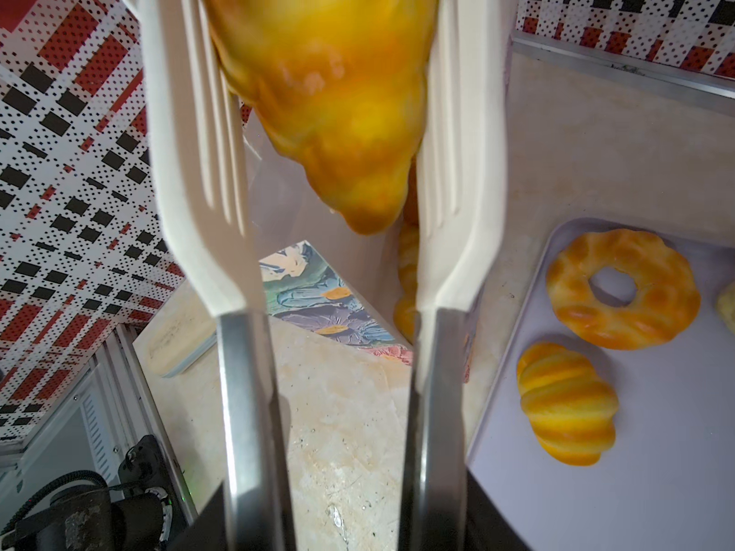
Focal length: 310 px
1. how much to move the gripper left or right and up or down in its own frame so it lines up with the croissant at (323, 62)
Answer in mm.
left by 3 and up by 95
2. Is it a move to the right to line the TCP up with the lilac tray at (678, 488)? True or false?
True.
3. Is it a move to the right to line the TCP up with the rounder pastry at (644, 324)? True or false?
True.
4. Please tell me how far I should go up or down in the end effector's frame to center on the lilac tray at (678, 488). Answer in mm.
down by 161
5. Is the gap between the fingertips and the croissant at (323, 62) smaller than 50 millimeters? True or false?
False.
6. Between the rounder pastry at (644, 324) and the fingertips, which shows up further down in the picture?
The fingertips.
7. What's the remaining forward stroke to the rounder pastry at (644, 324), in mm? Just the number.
144
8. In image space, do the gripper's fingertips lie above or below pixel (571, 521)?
Above.
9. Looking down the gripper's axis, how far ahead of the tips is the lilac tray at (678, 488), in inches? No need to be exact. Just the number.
3
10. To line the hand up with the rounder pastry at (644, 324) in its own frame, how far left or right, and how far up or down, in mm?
right by 252 and down by 66
